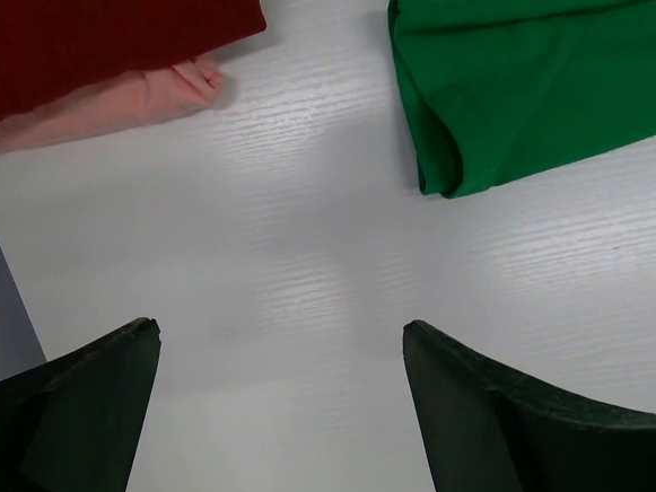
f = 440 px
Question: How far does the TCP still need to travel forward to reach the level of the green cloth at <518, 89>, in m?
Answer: 0.12

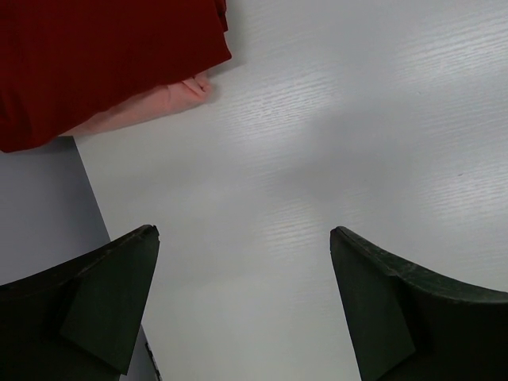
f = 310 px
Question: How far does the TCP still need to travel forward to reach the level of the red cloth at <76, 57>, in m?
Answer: 0.15

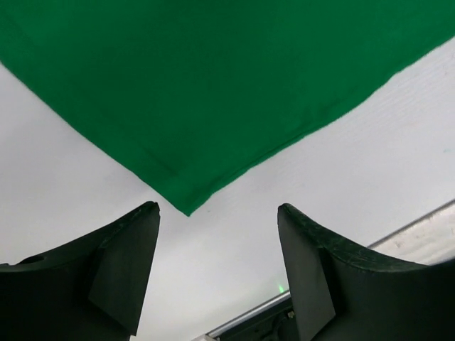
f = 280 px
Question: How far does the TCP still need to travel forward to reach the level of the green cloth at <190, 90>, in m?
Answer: 0.07

